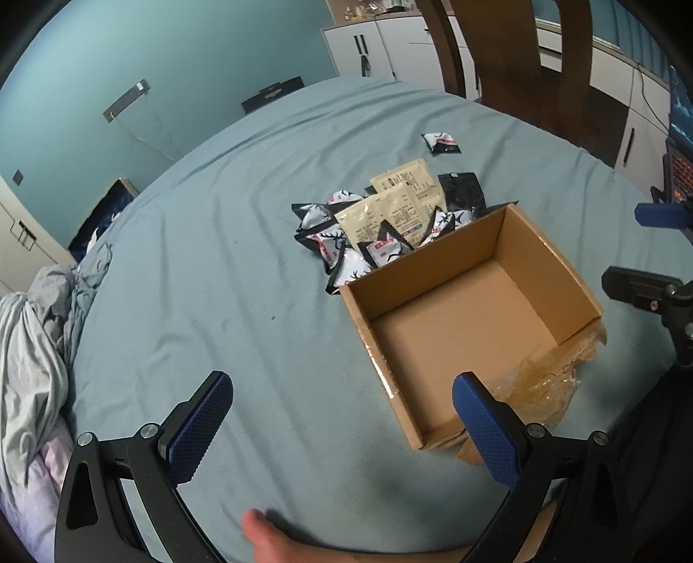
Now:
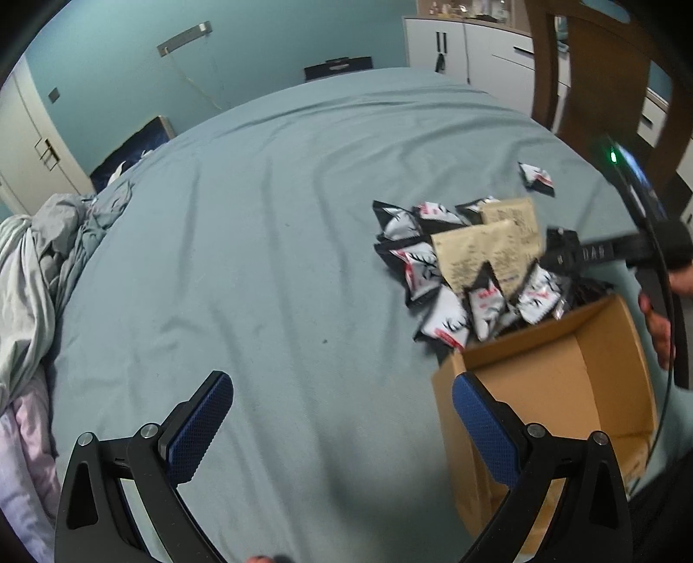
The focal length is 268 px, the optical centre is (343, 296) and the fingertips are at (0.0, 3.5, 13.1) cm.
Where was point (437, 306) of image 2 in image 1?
[343, 264]
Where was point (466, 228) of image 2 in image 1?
[362, 201]
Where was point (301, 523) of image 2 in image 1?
[282, 476]
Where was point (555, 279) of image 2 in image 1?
[451, 215]
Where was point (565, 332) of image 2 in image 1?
[482, 259]
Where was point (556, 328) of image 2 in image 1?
[453, 252]
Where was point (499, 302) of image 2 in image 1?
[397, 247]
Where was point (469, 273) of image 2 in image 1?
[373, 235]
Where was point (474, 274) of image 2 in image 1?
[376, 234]
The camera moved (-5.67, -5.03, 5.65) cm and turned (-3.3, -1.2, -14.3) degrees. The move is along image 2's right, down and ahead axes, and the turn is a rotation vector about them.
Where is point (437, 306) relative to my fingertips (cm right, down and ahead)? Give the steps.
Match in image 1: (343, 264)
Lens distortion: small
Without the rotation = (343, 264) rotated by (3.3, 1.2, 14.3) degrees = (358, 250)
Shift in x = 358 - 437 = -79 px
Pixels from centre = 358 - 343 = 15 px
Depth = (focal length · move right - pixels from centre · move ahead) / shift = (268 · (-5.67) - 15 · 5.65) / (-79) = (-1519.56 - 84.75) / (-79) = -1604.31 / (-79) = 20.3 cm
Right of the camera ≈ 7.4 cm
Down from the camera ≈ 0.8 cm
From the fingertips = (right, down, depth) - fingertips = (7.4, 0.8, 20.3) - (0.0, 3.5, 13.1) = (7.4, -2.7, 7.2) cm
Between the fingers? no
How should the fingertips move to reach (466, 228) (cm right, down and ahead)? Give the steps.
Match in image 1: (362, 201)
Lens distortion: too large to triangulate
Depth ≈ 21.8 cm
Right of the camera ≈ 11.1 cm
Down from the camera ≈ -6.1 cm
From the fingertips = (right, down, depth) - fingertips = (11.1, -6.1, 21.8) - (0.0, 3.5, 13.1) = (11.1, -9.6, 8.7) cm
Between the fingers? no
